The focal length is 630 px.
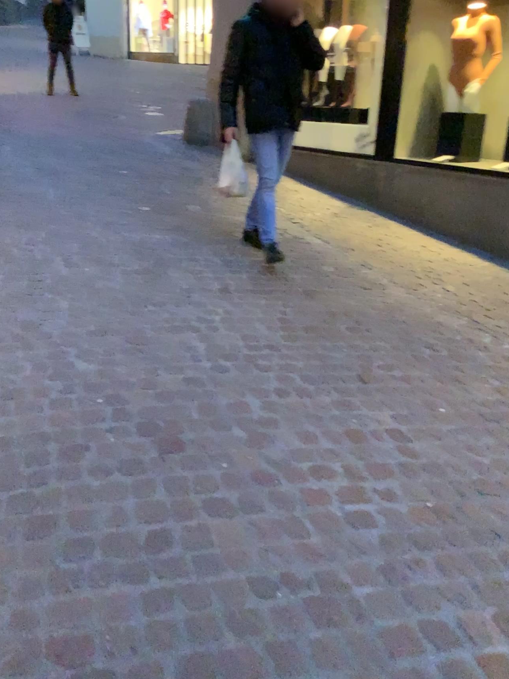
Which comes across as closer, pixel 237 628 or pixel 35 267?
pixel 237 628

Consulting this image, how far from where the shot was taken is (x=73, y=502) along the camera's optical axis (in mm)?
1816

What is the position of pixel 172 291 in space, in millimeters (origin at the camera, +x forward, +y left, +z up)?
(3467, 454, 264)

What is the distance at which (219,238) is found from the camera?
175 inches

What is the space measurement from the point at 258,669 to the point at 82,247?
315cm

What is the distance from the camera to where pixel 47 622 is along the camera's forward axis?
1.45m

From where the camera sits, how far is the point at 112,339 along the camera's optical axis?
2.86 m

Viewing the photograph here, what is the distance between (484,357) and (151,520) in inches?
83.1

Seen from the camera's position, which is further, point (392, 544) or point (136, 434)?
point (136, 434)

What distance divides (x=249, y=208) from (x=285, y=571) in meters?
2.76

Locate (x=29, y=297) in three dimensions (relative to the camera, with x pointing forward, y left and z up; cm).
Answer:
(324, 116, 22)

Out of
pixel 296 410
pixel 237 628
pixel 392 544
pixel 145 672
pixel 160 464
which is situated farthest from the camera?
pixel 296 410

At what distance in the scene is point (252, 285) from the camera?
12.2 ft

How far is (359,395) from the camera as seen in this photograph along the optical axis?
2.65m

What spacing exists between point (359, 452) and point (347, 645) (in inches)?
33.2

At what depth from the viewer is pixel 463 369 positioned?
3.07 meters

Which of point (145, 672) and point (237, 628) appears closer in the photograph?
point (145, 672)

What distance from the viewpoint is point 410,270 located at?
4.33m

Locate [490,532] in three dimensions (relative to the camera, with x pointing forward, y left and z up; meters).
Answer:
(1.93, -0.72, -0.59)

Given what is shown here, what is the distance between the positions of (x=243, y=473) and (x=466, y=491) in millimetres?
754

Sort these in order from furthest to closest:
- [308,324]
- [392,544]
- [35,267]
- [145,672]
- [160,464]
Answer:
[35,267] → [308,324] → [160,464] → [392,544] → [145,672]

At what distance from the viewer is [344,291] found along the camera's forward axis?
383cm

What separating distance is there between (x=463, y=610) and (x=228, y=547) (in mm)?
622
